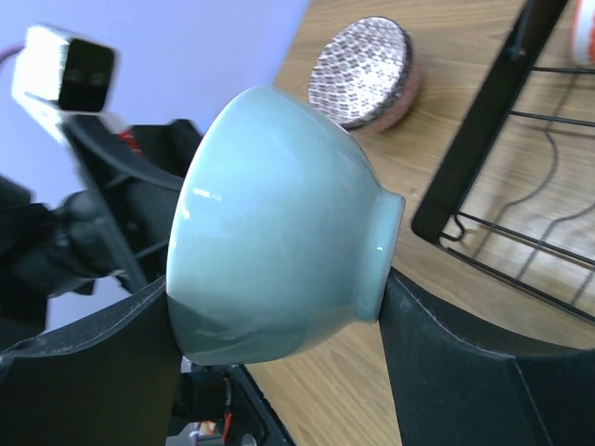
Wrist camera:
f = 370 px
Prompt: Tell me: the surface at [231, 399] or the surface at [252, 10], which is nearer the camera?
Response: The surface at [231, 399].

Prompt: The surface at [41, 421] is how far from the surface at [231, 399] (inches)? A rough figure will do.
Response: I'd say 19in.

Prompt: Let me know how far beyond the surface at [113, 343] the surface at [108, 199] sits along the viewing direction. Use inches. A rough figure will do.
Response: Looks like 4in.

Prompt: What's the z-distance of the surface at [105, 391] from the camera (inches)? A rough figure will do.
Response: 3in, roughly.

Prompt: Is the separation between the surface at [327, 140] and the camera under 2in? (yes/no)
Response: no

